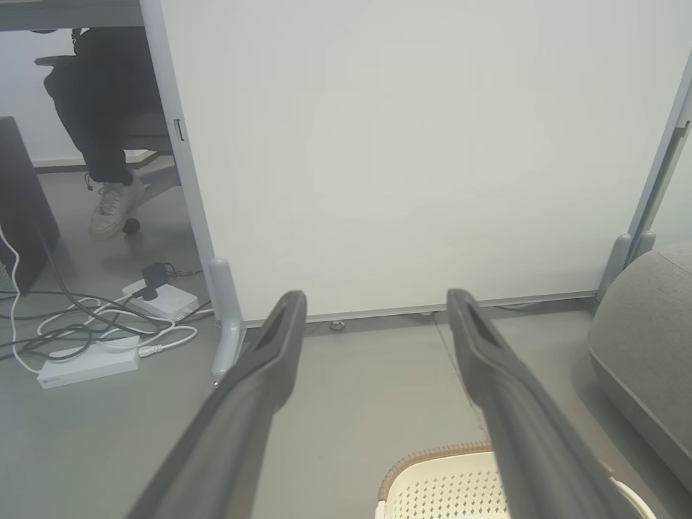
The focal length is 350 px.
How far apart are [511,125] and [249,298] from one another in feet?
2.103

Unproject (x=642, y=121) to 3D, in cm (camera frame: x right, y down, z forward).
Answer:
(61.4, -29.0, 66.5)

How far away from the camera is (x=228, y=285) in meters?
0.763

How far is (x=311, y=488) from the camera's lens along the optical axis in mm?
550

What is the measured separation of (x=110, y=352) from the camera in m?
0.830

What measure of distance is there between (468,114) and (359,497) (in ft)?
2.240

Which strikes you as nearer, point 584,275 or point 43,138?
point 584,275

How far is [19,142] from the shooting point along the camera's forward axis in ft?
4.286

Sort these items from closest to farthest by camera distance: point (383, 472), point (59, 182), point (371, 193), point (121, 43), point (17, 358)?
point (383, 472) < point (371, 193) < point (17, 358) < point (121, 43) < point (59, 182)

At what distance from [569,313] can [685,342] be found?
0.501 metres

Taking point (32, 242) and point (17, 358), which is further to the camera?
point (32, 242)

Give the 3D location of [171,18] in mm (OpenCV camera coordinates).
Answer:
(-255, -356, 546)

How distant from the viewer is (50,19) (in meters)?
0.740

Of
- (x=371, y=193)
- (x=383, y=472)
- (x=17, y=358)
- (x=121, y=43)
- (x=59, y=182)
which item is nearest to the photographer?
(x=383, y=472)

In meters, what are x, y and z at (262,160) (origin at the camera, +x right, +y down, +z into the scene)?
(-0.146, -0.176, 0.651)

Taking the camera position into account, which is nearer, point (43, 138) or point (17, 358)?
point (17, 358)

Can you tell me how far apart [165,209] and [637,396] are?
1.873 m

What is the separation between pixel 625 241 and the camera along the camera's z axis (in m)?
0.790

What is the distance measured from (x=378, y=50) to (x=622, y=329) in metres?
0.621

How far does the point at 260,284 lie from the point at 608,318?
2.232 ft

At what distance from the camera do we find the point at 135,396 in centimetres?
74.1

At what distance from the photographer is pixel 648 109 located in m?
0.654

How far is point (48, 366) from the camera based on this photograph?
2.618 ft
